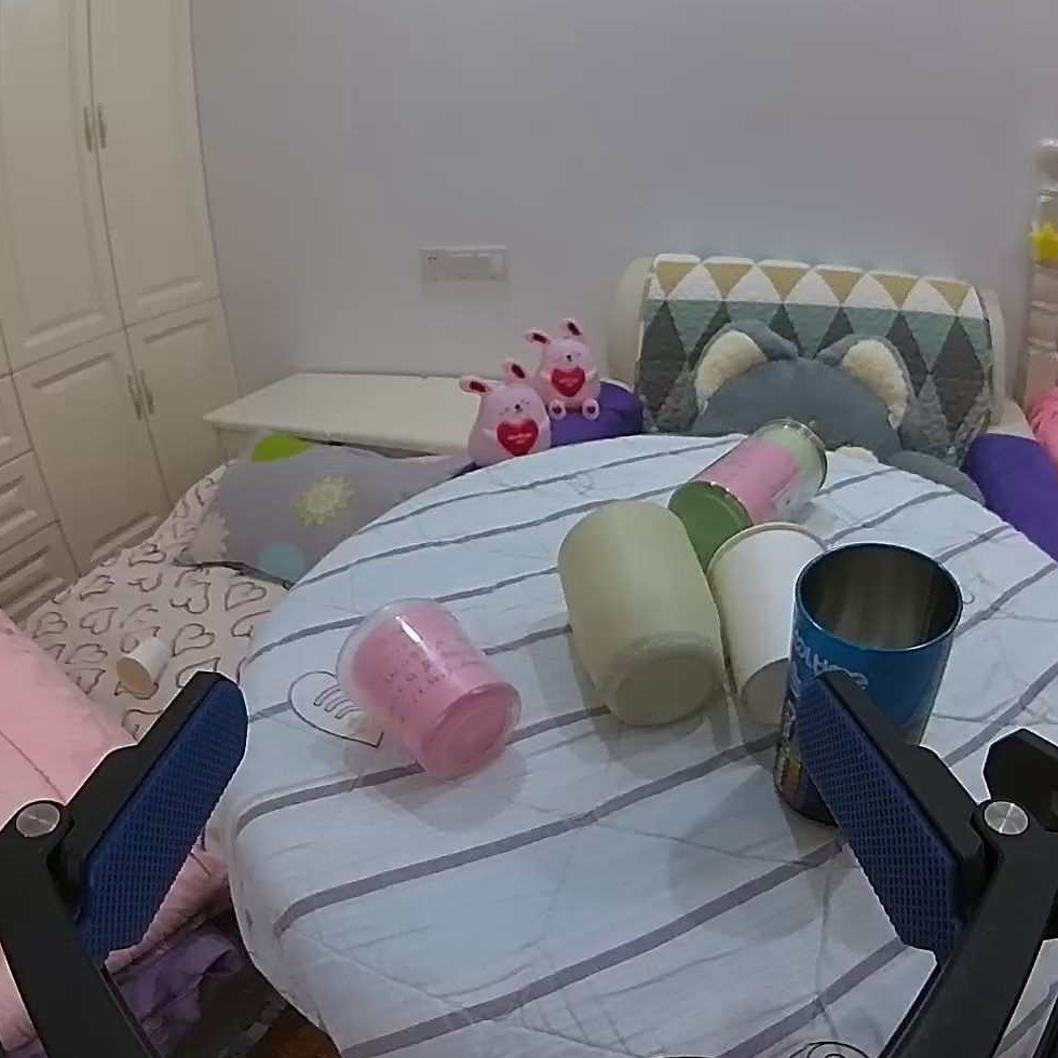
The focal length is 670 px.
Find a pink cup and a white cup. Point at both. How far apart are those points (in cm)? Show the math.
Pink cup: pixel (430, 688), depth ~ 27.2 cm
White cup: pixel (764, 607), depth ~ 30.0 cm
Difference in the image plane ~ 15.8 cm
Depth difference = 30.0 - 27.2 = 2.8 cm
Total distance = sqrt(difference in the image plane**2 + depth difference**2) = sqrt(15.8**2 + 2.8**2) = 16.0 cm
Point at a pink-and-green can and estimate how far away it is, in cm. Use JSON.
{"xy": [748, 483], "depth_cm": 40.4}
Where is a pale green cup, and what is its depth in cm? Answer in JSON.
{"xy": [640, 628], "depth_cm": 29.1}
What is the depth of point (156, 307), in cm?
175.3
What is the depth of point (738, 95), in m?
1.087
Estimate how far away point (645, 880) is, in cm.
22.6
